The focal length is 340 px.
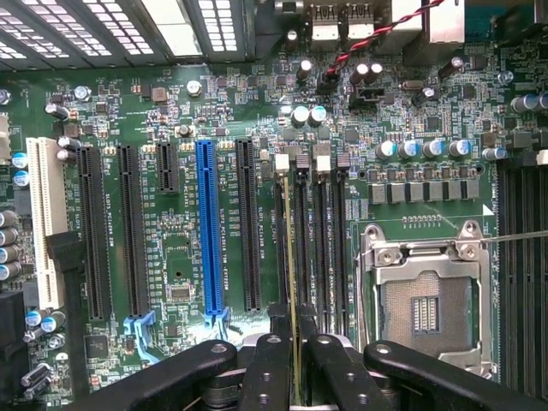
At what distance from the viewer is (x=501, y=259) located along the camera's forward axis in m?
0.191

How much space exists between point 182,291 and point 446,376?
0.137 meters

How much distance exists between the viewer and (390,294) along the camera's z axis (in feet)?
0.614

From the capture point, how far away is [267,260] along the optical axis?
0.613 ft

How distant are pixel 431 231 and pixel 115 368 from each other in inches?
7.62

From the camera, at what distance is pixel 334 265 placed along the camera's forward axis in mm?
187

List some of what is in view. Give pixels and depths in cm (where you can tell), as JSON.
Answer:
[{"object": "socket", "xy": [425, 301], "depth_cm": 18.8}, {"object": "board", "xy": [172, 104], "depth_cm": 18.1}, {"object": "ram", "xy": [291, 257]}]

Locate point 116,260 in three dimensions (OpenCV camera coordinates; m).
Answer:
(-0.086, 0.028, 0.184)

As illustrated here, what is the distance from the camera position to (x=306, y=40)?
180mm

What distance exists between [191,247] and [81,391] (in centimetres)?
9.9

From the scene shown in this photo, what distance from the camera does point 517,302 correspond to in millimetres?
192

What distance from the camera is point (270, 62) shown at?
7.18 inches

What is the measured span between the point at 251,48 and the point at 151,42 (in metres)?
0.047

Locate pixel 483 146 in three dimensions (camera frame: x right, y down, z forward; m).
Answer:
(0.119, -0.035, 0.188)

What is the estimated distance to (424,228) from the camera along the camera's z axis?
0.620ft
